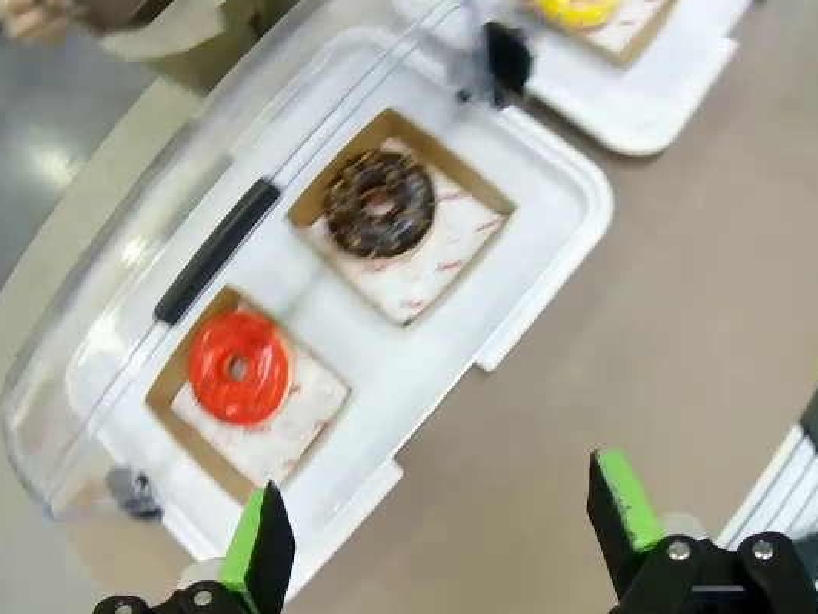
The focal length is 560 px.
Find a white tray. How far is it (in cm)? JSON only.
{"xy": [402, 370], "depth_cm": 44.0}
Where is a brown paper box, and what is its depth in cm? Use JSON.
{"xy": [388, 126], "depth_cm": 45.0}
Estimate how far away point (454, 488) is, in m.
0.42
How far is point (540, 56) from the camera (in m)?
0.45
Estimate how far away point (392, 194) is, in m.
0.43
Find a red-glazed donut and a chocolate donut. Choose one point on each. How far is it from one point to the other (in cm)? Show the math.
Red-glazed donut: pixel (237, 360), depth ≈ 43.5 cm
Chocolate donut: pixel (377, 203), depth ≈ 44.0 cm
Offset across the image ≈ 16.8 cm
Depth offset = 44.0 - 43.5 = 0.5 cm
Straight-line distance = √(offset across the image² + depth offset²) = √(16.8² + 0.5²) = 16.8 cm
